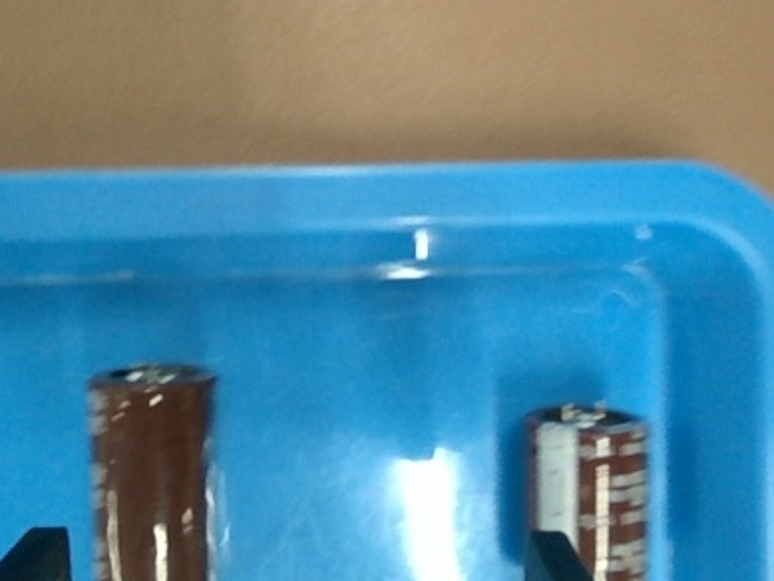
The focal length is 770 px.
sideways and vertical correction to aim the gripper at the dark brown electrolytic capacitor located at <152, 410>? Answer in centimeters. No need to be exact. Shift it 3 cm to the left and 3 cm up.
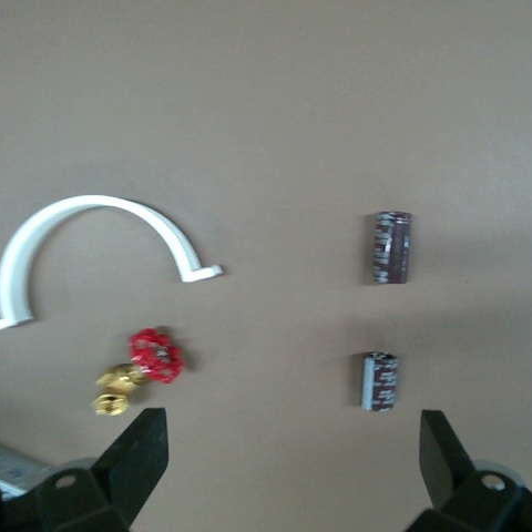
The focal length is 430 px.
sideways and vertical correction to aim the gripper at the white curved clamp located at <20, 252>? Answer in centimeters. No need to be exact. Shift it 24 cm to the left and 6 cm up.
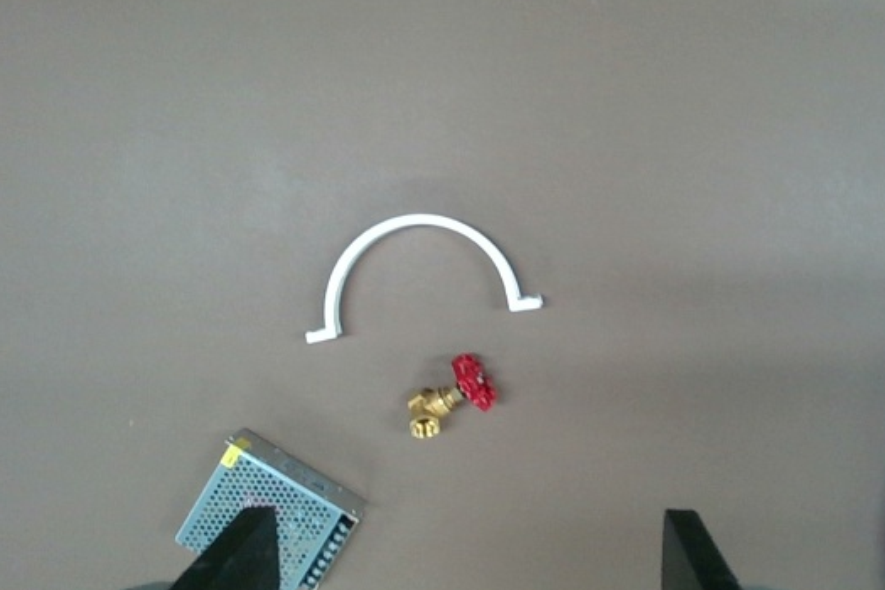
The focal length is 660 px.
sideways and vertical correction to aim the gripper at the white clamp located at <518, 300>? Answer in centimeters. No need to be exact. Shift it 2 cm to the right and 3 cm up.
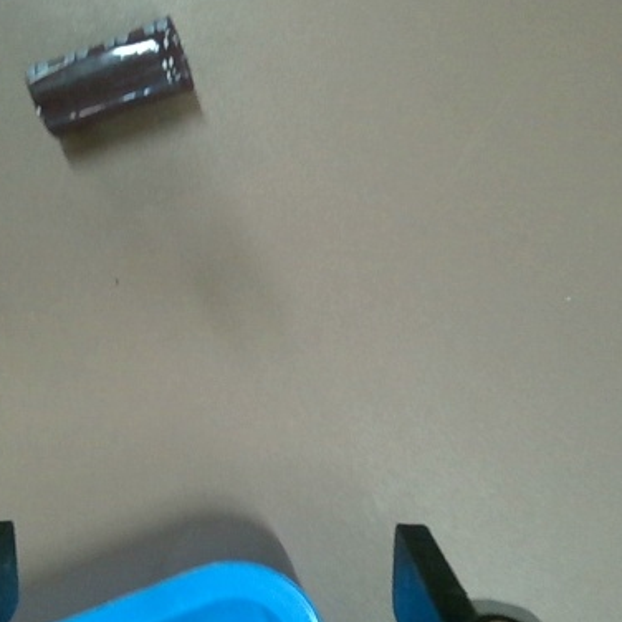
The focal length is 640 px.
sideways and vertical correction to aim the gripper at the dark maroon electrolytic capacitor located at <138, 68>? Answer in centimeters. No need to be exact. Shift it 3 cm to the left and 15 cm up.
